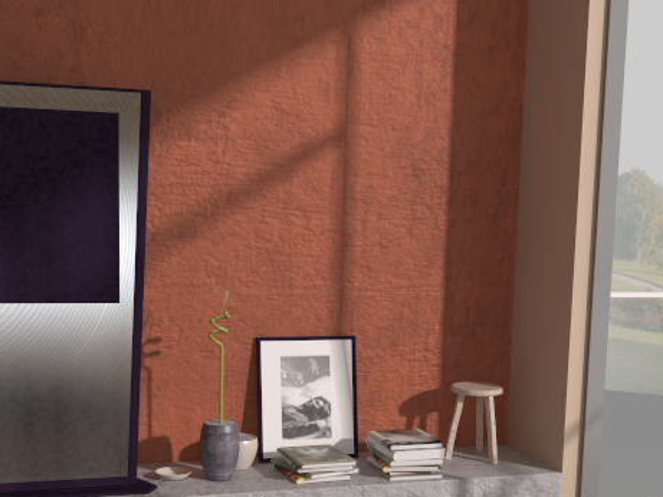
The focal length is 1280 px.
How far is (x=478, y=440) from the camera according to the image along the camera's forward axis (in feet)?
19.4

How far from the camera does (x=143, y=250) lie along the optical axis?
5.12 m

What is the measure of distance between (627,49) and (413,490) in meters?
17.8

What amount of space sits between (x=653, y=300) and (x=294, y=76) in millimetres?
17403

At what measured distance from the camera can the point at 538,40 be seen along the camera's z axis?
5879 mm

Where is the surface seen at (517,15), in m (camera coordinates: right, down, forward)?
(0.86, -1.08, 5.97)

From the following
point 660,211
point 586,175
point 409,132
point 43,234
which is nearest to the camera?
point 43,234

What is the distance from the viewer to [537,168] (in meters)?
5.87

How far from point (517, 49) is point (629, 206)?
1667 centimetres

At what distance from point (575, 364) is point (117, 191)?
2095mm

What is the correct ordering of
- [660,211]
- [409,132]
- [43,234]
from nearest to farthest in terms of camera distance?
1. [43,234]
2. [409,132]
3. [660,211]

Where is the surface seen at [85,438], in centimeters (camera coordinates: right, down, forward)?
(-95, 74, 503)

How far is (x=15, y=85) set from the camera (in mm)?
4941

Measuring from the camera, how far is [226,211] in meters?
5.62

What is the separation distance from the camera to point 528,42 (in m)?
5.97

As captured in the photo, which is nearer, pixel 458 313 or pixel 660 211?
pixel 458 313

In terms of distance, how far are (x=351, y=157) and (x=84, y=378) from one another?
5.18 feet

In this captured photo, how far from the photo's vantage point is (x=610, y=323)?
2229 cm

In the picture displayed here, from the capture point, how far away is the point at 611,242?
18.2 ft

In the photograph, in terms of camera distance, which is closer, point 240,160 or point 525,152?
point 240,160

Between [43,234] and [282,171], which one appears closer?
[43,234]

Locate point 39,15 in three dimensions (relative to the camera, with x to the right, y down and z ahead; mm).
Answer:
(-1158, -928, 5324)

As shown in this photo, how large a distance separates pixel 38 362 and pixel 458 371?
2.01 metres
